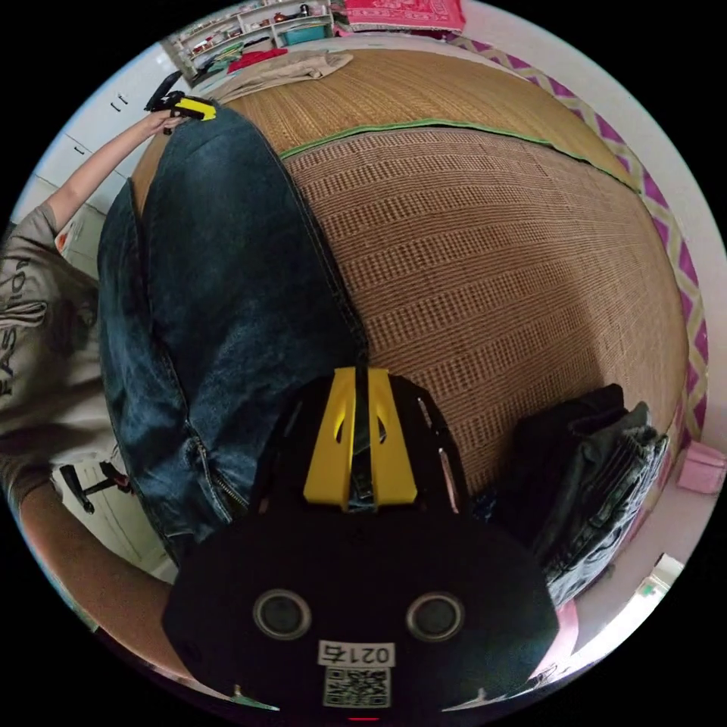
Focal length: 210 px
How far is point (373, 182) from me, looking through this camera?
0.235 metres
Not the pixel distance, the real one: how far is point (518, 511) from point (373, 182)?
0.482 metres
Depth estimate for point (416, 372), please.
0.236 metres
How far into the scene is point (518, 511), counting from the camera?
0.199 metres
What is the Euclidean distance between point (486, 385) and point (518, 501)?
0.161 metres
